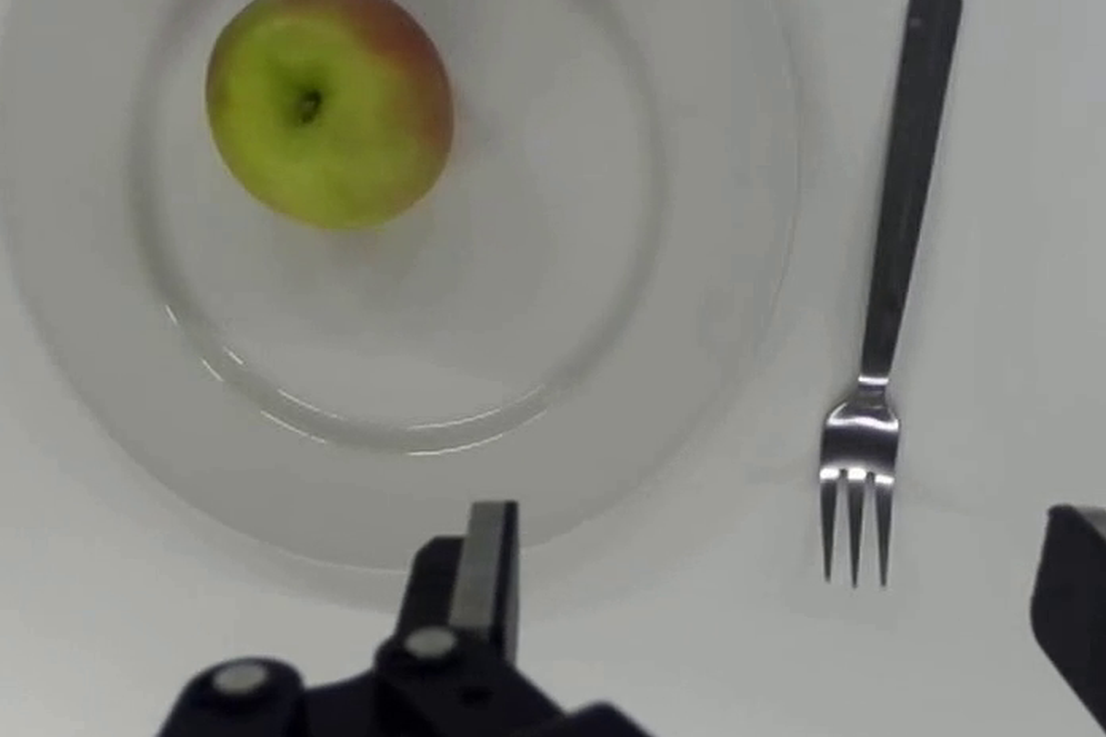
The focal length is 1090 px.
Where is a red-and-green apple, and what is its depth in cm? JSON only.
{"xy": [332, 100], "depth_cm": 28.9}
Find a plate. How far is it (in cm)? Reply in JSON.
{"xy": [514, 243], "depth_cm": 35.6}
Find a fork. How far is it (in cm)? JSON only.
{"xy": [893, 254], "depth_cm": 34.7}
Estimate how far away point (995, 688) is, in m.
0.38
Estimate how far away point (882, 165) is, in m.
0.35
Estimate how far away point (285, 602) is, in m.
0.40
